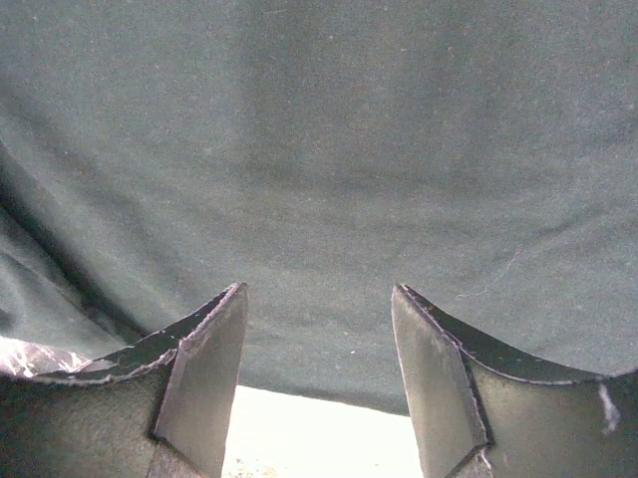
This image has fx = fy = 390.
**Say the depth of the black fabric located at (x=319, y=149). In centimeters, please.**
about 18.2 centimeters

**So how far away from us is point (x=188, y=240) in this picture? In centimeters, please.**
about 21.4 centimeters

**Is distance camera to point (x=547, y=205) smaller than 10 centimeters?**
no

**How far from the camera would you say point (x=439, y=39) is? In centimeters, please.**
about 15.6 centimeters

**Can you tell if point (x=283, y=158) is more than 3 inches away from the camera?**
yes

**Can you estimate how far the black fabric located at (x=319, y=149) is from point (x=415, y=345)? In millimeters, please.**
about 104 millimeters

